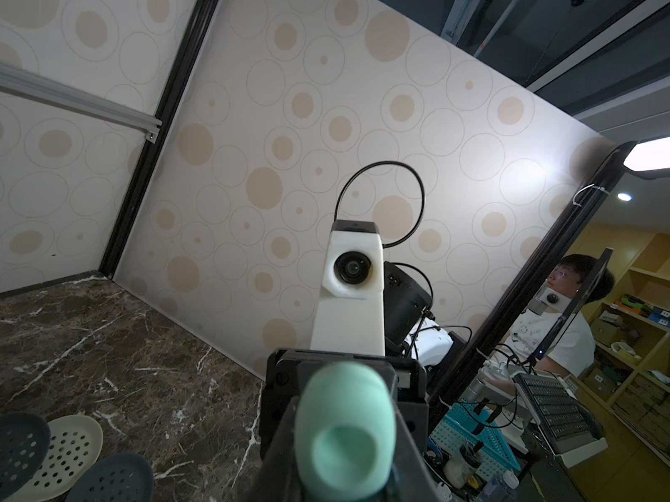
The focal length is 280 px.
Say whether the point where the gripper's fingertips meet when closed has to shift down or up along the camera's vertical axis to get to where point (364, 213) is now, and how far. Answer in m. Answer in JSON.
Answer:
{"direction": "up", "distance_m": 0.143}

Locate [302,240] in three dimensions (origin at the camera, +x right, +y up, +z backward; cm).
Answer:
(-8.9, 2.6, -77.7)

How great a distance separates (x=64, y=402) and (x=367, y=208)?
27.65 inches

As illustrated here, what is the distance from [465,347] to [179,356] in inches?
28.80

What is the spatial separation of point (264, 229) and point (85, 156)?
0.42m

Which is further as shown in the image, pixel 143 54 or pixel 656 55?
pixel 656 55

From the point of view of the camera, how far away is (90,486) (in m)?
0.41

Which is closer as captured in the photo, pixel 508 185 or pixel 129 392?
pixel 129 392

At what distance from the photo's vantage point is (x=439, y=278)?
73.9 centimetres

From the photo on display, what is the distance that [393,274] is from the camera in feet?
0.85

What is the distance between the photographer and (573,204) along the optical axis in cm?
64.6

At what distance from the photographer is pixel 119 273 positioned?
34.70 inches

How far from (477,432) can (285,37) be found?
1.06m

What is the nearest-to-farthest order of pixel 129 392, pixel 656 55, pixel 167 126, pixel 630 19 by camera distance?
pixel 129 392, pixel 167 126, pixel 630 19, pixel 656 55

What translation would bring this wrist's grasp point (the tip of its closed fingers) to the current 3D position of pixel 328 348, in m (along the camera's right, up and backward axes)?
(-0.006, -0.010, -0.089)

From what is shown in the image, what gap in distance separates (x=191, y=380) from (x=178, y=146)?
0.58 m

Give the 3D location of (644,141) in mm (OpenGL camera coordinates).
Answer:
(610, 203, -539)

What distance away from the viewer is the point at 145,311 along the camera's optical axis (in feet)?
2.54

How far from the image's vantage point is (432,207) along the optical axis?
2.337 ft

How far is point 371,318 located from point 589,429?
0.93 m

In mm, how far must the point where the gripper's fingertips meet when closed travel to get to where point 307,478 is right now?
37

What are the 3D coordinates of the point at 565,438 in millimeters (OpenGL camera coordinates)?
(494, -377, -592)

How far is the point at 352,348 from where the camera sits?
0.587 feet

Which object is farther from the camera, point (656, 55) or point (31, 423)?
point (656, 55)

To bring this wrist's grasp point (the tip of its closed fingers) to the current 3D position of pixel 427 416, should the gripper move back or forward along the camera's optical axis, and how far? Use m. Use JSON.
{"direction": "forward", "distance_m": 0.080}

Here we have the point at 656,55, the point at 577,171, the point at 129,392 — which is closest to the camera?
the point at 129,392

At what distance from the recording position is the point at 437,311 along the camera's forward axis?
0.75m
